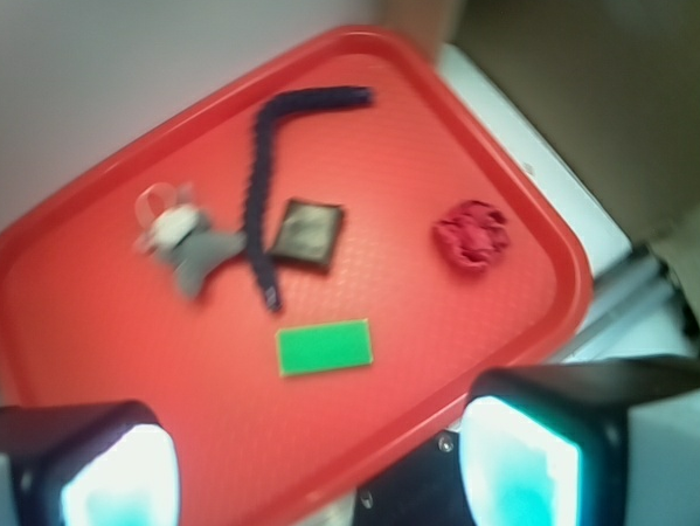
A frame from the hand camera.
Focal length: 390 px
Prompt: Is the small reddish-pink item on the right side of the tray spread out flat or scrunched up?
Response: It is scrunched up.

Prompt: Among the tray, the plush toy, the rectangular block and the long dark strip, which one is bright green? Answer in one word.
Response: Block

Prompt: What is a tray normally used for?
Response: A tray is normally used for carrying or holding items.

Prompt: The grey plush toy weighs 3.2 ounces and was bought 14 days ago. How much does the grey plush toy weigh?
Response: 3.2 ounces

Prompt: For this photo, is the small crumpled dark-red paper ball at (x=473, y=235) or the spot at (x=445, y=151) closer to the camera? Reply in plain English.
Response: The small crumpled dark-red paper ball at (x=473, y=235), it seems.

